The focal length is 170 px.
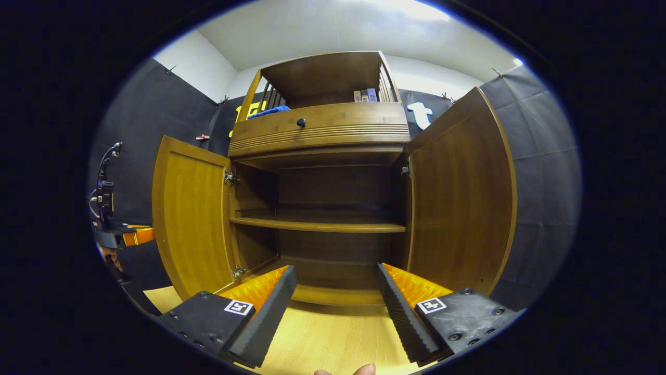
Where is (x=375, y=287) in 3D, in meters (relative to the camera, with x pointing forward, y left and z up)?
(0.484, -0.148, -0.383)

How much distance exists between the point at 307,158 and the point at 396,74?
1351mm

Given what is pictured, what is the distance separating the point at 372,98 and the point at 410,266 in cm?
75.2

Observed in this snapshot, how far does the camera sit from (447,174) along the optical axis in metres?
0.22

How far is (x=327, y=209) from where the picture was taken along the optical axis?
2.454ft

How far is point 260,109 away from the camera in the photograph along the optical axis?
0.63 metres

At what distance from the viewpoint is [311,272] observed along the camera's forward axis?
62.5cm

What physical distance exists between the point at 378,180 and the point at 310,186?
0.31 meters

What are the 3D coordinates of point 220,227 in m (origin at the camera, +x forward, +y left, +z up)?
(0.421, 0.352, -0.129)

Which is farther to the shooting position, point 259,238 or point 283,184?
point 283,184

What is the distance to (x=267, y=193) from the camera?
70.9 centimetres

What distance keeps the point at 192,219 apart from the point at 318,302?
17.67 inches

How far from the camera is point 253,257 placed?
57.2 centimetres

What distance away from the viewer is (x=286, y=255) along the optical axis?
0.78 m

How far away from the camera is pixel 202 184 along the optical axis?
357 millimetres

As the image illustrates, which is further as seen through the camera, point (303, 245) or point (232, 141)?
point (303, 245)

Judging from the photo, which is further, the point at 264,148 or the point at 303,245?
the point at 303,245
